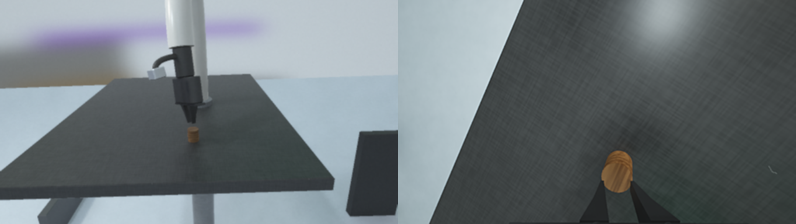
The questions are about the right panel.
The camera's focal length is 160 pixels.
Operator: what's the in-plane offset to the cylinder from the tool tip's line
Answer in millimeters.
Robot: right 3 millimeters / up 3 millimeters
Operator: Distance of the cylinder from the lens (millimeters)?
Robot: 145 millimeters
